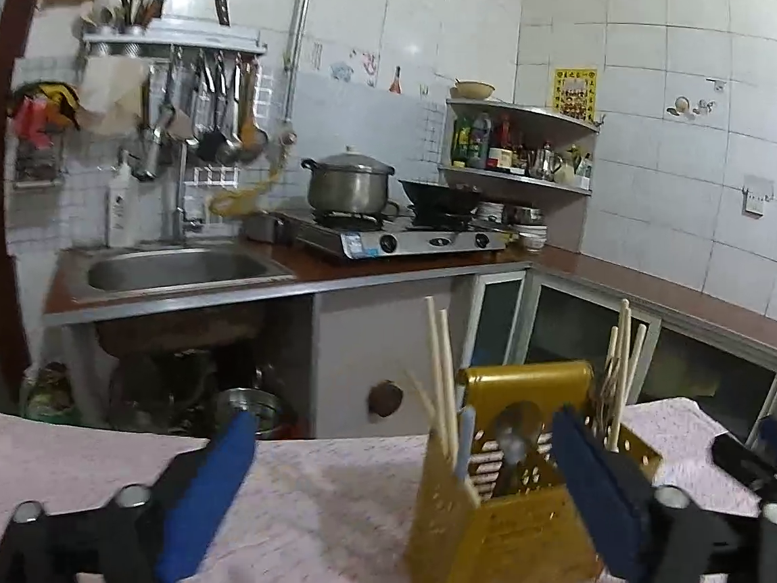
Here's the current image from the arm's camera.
Width-wise, the pot at (350, 183) comes in at 229mm.
From the look of it, the pot at (350, 183) is 1146mm from the camera.
The 3D distance between the yellow utensil holder at (474, 556) and the pot at (350, 183) comes to 1072mm.
